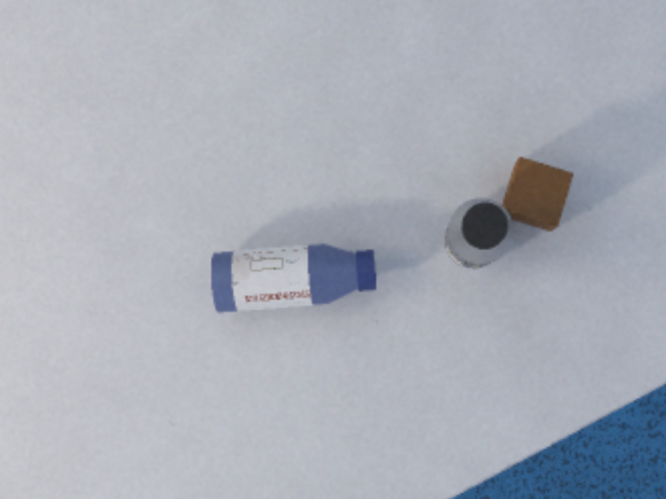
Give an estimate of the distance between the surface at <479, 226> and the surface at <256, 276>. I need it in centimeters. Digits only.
17.4
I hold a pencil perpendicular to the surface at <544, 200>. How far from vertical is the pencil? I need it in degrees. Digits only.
0
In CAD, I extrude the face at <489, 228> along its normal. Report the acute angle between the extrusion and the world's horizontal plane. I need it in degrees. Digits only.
90
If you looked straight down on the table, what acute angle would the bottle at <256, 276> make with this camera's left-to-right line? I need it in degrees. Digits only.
4
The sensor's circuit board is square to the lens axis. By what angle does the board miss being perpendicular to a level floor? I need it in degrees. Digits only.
85
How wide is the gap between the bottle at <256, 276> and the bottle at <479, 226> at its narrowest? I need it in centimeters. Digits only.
5.3
